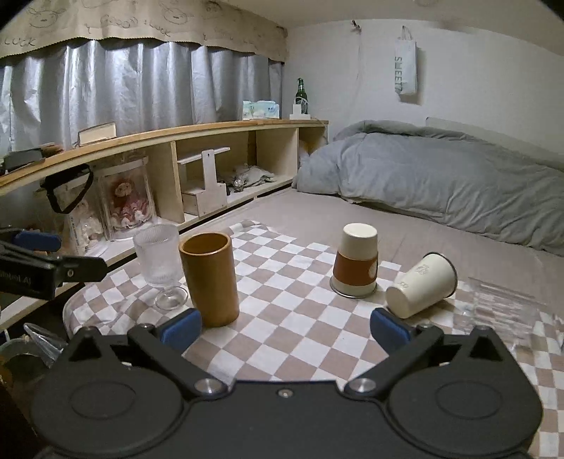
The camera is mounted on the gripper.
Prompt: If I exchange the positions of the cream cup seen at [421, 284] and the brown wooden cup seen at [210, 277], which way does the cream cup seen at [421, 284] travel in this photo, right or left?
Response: Left.

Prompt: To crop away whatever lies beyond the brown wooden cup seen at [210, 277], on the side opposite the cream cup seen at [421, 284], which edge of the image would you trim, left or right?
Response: Left.

